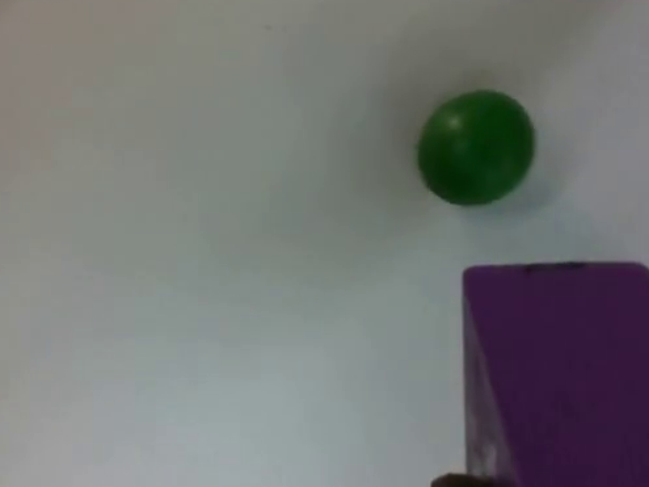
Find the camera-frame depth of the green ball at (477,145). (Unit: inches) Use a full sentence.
From the viewpoint of this photo, the green ball at (477,145) is 11.7 in away.
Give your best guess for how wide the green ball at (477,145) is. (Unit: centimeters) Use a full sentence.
Side to side, the width of the green ball at (477,145) is about 4.3 cm.
